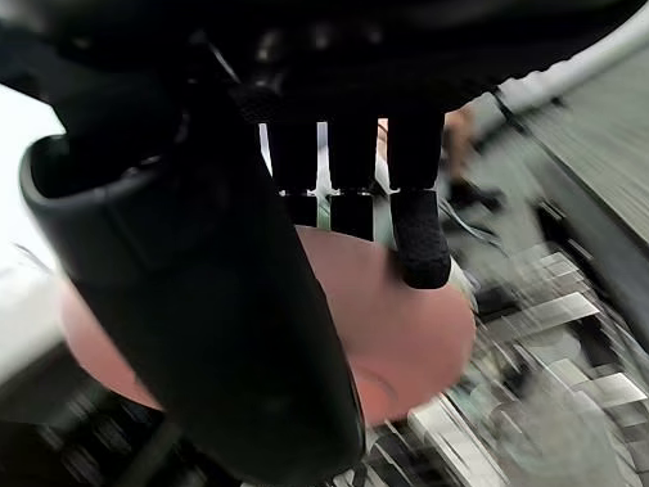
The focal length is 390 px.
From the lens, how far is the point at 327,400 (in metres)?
0.081

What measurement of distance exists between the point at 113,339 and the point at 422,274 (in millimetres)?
87

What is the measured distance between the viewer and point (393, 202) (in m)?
0.131

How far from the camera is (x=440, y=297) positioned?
0.447 feet

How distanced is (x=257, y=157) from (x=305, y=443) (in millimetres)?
60

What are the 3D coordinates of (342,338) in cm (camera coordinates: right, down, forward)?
(0.6, 3.0, 12.6)

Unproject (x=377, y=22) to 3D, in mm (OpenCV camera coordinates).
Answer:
(7, -28, 47)

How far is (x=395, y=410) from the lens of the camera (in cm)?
16.1

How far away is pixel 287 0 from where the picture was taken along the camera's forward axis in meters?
0.044

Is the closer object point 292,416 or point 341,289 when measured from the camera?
point 292,416

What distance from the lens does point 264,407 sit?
74 millimetres

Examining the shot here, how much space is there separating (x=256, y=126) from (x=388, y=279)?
0.072 meters

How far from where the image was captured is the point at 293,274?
0.069 meters

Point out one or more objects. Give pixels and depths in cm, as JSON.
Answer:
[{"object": "pink plate", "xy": [413, 325], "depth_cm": 13.1}]

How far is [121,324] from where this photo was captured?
62 mm

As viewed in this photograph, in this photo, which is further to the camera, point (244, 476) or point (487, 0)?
point (244, 476)

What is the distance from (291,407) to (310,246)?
0.173ft

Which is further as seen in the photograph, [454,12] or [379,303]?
[379,303]
